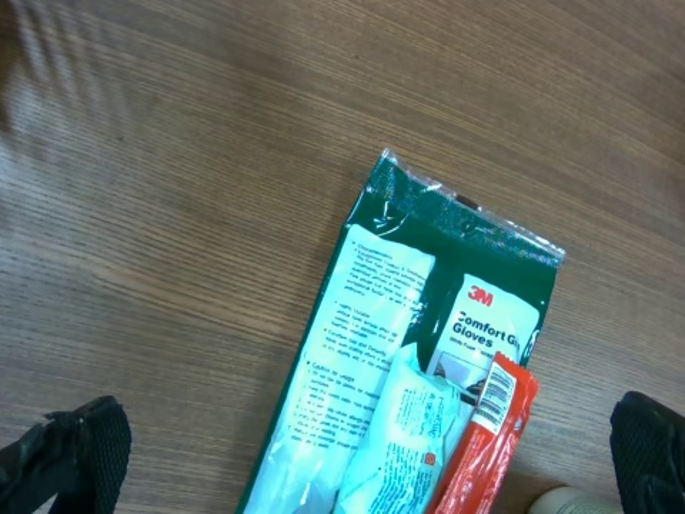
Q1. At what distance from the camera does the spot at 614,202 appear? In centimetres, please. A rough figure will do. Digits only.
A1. 32

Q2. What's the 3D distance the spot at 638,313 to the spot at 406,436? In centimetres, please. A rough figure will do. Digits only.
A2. 21

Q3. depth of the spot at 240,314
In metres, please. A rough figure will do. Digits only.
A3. 0.24

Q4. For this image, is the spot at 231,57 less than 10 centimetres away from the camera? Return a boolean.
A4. false

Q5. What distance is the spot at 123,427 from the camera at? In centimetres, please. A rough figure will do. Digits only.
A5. 9

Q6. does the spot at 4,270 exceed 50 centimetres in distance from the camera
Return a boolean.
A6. false

